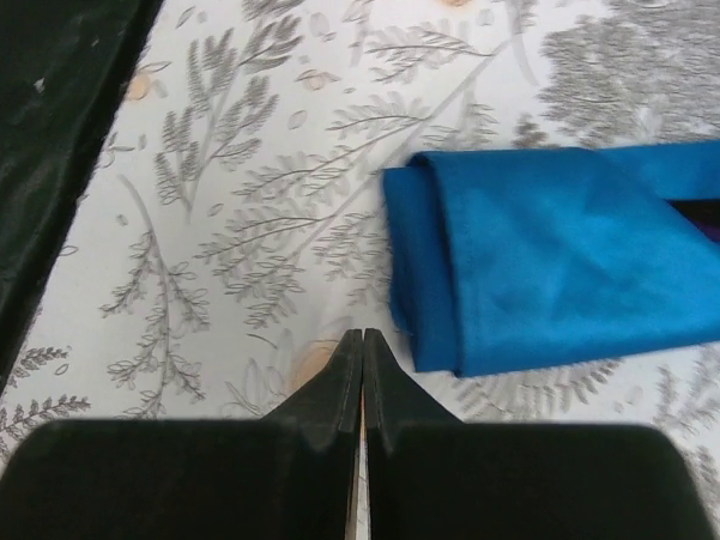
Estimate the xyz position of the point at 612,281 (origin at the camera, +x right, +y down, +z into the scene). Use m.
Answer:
(0.097, 0.005, 0.178)

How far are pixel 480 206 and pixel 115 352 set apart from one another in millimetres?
143

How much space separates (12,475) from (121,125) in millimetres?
172

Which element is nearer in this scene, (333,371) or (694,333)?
(333,371)

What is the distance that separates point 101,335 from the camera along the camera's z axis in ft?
0.565

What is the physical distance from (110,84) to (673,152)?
23.2 centimetres

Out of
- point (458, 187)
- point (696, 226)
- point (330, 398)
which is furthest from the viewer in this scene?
point (696, 226)

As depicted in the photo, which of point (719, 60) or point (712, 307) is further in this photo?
point (719, 60)

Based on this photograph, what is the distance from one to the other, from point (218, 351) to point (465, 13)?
0.559ft

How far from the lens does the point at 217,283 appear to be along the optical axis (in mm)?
179

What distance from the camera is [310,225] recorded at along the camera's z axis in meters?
0.184

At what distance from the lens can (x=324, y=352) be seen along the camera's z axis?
0.600ft

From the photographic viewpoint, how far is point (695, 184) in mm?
199

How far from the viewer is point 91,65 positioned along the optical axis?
0.582 ft

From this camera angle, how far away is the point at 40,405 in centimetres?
16.8

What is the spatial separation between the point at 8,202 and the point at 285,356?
0.374 ft

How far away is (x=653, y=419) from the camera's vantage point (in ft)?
0.660

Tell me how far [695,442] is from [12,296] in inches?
11.23

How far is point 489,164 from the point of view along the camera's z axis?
0.174m

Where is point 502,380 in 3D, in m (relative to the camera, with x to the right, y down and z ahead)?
(0.059, 0.046, 0.192)

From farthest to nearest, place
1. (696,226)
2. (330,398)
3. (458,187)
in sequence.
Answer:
(696,226) > (458,187) > (330,398)

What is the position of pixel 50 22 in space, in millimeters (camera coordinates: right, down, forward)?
(-114, -92, 176)

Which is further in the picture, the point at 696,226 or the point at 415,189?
the point at 696,226
